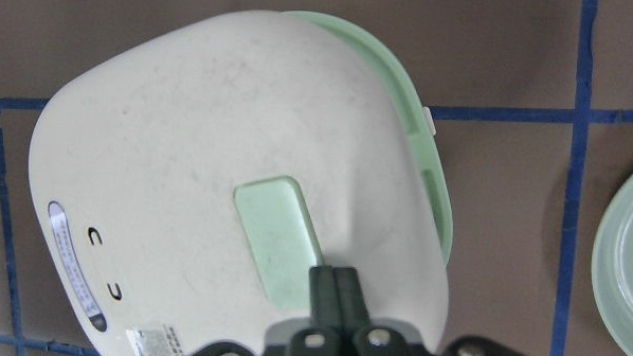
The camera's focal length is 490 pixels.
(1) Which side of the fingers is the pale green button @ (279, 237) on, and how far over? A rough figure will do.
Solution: Roughly 2 centimeters to the left for the pale green button @ (279, 237).
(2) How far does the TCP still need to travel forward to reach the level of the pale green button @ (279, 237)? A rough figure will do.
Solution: That'd be 3 centimeters.
